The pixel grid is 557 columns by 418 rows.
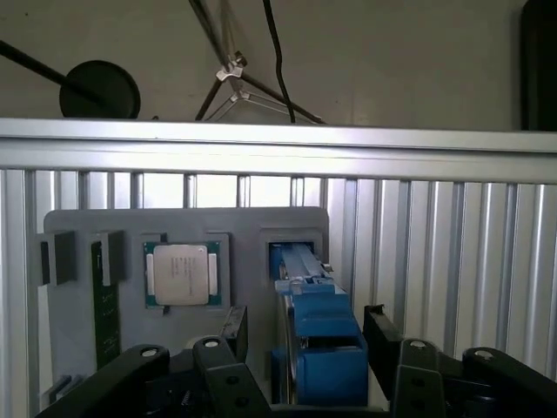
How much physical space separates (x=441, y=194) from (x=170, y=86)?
100.2cm

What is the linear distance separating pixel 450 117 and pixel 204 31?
77.9cm

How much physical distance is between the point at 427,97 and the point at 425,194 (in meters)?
0.953

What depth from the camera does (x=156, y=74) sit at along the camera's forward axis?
1.062 meters

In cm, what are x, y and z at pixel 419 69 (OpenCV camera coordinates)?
(44.0, -45.1, 106.6)

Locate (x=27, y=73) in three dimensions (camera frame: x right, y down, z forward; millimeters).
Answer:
(-786, -440, 1070)

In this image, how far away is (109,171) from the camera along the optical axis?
25.3 cm

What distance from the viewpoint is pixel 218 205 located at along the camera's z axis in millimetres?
253

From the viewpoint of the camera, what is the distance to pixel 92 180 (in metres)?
0.252

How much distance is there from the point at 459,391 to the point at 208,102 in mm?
782

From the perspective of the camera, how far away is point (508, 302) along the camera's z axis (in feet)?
0.853

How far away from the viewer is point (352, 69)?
41.93 inches

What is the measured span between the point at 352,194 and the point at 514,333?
0.539 ft

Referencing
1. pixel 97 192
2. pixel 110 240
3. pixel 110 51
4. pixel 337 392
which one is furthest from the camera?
pixel 110 51

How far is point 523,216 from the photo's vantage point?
258mm

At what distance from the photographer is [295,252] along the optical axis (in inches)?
8.17

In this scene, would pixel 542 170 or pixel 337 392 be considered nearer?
pixel 337 392

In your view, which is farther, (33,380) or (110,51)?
(110,51)

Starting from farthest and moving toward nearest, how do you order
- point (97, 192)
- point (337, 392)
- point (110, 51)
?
point (110, 51) → point (97, 192) → point (337, 392)

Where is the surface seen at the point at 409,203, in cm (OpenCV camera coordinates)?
(9.8, -0.8, 25.6)

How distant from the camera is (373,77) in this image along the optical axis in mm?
1067

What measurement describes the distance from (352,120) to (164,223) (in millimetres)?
931

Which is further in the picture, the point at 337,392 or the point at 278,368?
the point at 278,368
